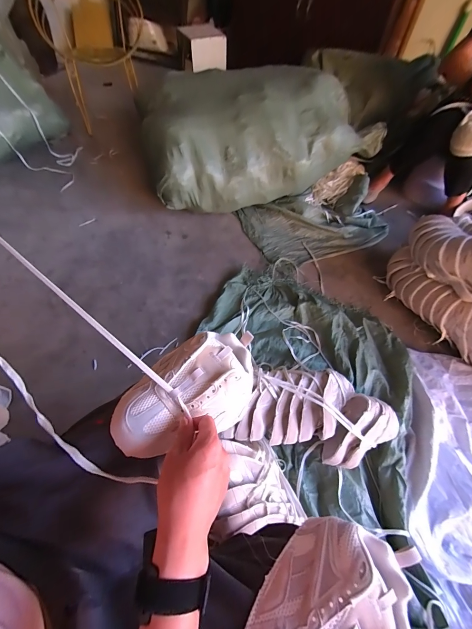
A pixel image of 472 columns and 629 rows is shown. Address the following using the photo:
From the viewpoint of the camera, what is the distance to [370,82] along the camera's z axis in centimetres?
122.5

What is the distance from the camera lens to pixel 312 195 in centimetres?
125.1

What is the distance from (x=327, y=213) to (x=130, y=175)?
93.7cm

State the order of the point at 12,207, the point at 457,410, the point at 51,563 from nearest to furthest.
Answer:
the point at 51,563 < the point at 457,410 < the point at 12,207

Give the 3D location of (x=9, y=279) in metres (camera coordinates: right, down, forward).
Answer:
(-0.817, -0.128, 0.962)

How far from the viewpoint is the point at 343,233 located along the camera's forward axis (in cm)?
116.7

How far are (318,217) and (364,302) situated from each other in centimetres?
44.1

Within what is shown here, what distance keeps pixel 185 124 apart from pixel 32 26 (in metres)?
1.039

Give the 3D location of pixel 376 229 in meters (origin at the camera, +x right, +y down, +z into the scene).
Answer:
(0.627, -0.380, 1.194)

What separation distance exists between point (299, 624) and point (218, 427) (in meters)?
0.214

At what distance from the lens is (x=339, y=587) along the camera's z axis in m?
0.289

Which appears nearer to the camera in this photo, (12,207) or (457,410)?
(457,410)

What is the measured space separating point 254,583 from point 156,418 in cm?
22.2

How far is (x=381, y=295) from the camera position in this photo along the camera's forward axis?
104.8 centimetres

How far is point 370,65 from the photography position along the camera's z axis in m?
1.203

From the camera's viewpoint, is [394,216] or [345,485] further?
[394,216]

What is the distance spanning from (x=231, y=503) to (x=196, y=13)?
2.255 metres

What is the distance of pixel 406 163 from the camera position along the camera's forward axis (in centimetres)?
116.2

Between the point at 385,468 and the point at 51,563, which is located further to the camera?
the point at 385,468

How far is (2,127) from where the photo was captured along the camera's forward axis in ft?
3.451

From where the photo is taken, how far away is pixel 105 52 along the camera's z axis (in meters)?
1.140

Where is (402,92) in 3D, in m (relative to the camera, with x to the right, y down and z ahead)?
(0.749, -0.997, 1.199)

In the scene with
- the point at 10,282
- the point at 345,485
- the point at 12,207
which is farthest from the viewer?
the point at 12,207
